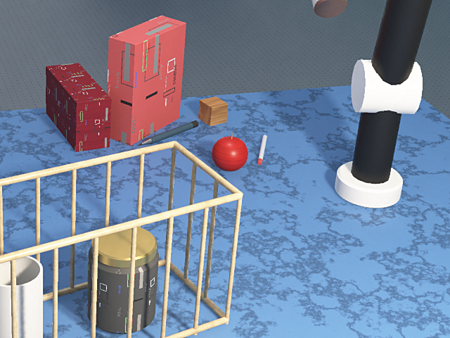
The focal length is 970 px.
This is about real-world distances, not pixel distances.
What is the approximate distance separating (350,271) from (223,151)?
0.33 meters

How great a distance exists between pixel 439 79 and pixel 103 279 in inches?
120.64

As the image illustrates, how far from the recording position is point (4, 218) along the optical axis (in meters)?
1.45

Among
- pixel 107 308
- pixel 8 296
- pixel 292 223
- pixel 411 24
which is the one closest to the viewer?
pixel 8 296

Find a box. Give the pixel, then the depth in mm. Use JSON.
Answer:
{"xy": [145, 78], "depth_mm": 1668}

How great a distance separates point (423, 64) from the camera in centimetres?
417.3

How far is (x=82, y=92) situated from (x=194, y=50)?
2462 mm

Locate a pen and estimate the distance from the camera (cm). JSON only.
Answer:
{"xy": [262, 150], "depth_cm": 171.0}

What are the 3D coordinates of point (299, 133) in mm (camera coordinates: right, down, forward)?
(139, -66, 1803)

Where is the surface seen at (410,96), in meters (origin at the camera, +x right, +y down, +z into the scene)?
(0.286, -0.111, 1.498)

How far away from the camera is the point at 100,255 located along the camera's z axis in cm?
118.7

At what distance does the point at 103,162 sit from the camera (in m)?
1.23

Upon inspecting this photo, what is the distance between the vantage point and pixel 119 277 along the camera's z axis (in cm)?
118.5

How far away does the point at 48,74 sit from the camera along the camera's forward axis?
5.680 feet

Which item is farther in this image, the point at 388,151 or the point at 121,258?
the point at 388,151

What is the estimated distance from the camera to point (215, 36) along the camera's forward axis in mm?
4255

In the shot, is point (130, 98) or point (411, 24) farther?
point (130, 98)

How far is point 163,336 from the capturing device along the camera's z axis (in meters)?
1.21

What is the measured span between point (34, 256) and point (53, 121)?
43.6 cm
